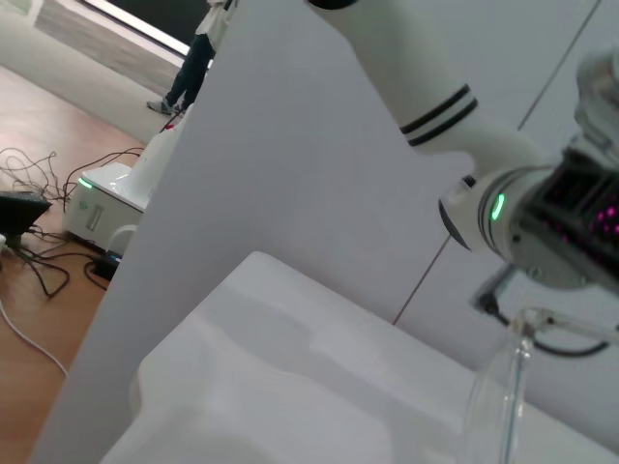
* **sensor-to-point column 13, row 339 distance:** 4.4 feet
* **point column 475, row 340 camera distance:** 2.6 feet
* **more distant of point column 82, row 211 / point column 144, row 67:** Point column 144, row 67
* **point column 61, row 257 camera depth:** 5.8 feet
